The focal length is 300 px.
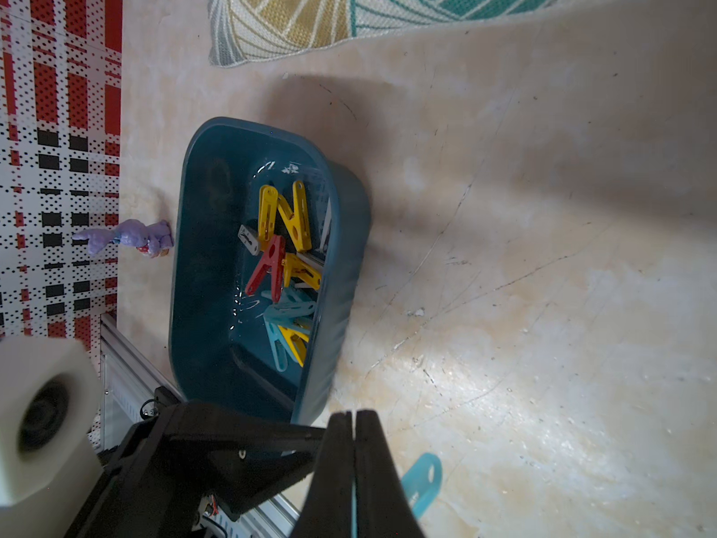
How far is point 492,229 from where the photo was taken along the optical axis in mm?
193

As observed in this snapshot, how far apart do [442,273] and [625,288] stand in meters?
0.096

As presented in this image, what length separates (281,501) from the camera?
32.8 cm

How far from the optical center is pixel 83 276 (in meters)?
0.498

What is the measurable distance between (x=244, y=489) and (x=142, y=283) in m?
0.398

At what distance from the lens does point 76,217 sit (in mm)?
465

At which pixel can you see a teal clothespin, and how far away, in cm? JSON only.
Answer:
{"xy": [423, 479], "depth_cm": 23.9}

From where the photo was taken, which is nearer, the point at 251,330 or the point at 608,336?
the point at 608,336

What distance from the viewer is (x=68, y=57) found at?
15.82 inches

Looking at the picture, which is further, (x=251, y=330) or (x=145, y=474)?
(x=251, y=330)

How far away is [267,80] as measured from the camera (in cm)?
27.4

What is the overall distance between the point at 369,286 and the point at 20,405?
7.64 inches

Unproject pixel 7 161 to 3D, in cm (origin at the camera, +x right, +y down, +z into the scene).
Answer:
(-47.0, -13.4, 38.7)

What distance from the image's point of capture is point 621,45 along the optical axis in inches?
6.04

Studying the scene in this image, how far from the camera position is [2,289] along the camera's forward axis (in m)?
0.420

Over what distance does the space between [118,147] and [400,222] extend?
1.729 ft

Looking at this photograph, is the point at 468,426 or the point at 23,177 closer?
the point at 468,426

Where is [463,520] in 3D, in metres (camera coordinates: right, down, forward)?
(0.077, 0.172, 0.226)
